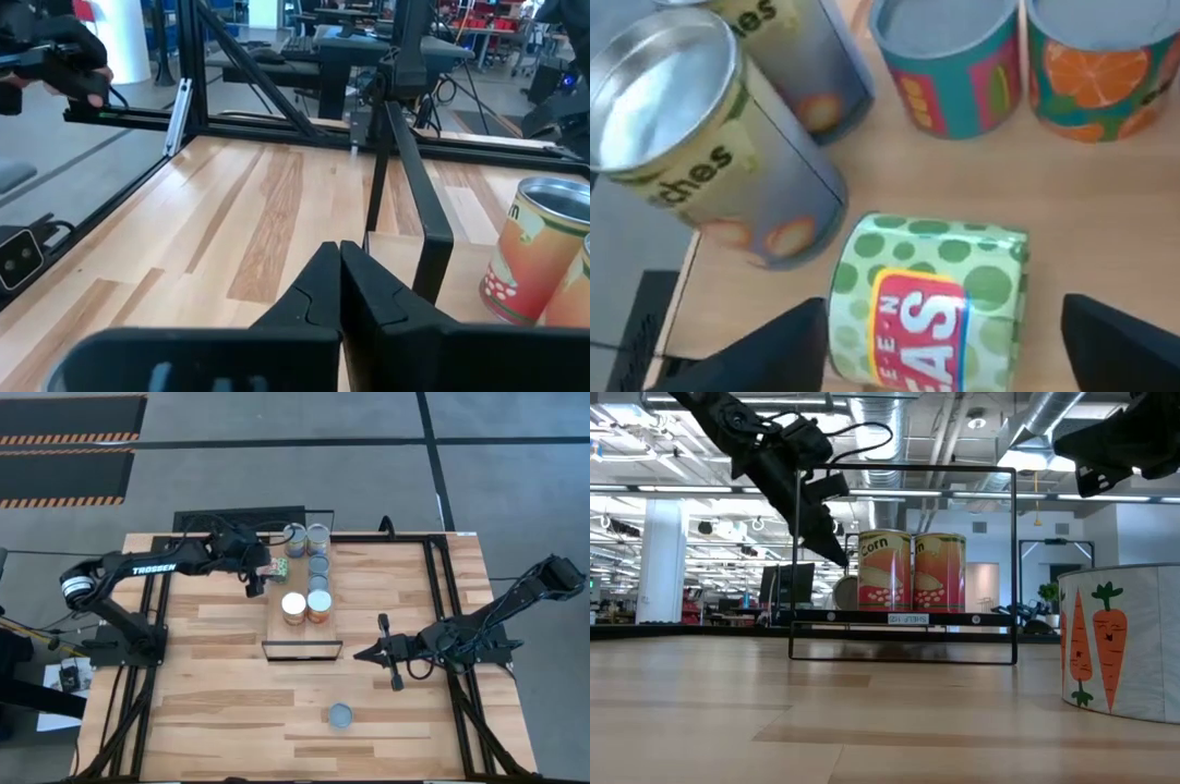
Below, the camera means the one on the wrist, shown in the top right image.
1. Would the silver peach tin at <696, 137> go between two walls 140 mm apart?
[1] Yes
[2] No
1
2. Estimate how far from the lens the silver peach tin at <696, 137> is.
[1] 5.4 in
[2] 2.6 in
1
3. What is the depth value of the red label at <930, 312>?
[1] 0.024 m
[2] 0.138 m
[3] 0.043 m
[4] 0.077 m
2
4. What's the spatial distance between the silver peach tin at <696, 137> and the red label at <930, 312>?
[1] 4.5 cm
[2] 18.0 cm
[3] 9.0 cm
3
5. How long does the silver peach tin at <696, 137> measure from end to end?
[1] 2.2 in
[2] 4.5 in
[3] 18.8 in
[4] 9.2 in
2
